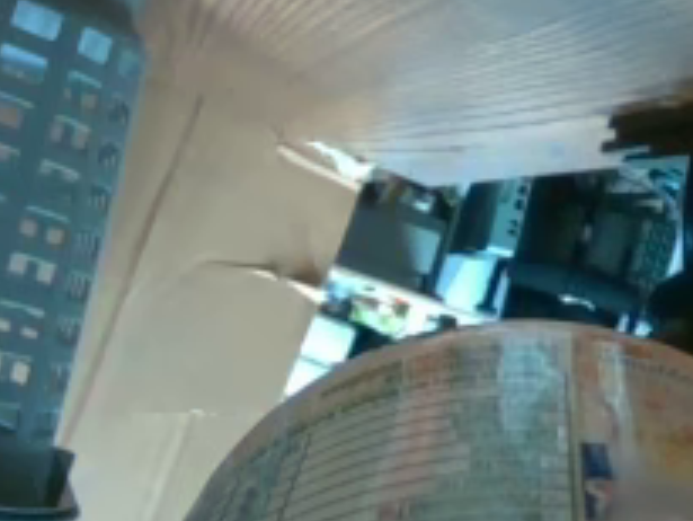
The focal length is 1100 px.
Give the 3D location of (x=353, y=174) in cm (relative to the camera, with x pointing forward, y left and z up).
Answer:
(102.6, -1.2, 7.8)

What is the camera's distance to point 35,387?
0.60 m

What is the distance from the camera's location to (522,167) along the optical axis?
2.501 ft

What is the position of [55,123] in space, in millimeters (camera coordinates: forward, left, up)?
(589, 141, 68)

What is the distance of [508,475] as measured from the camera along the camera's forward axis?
7.9cm

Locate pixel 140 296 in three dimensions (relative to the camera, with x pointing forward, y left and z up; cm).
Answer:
(95.8, 16.4, -3.1)

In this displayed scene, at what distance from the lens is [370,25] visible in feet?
1.86

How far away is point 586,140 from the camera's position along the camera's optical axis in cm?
63.2

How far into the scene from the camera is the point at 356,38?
1.982ft

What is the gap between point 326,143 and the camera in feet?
3.09

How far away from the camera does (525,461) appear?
80 millimetres

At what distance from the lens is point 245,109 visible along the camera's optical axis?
93.4 cm
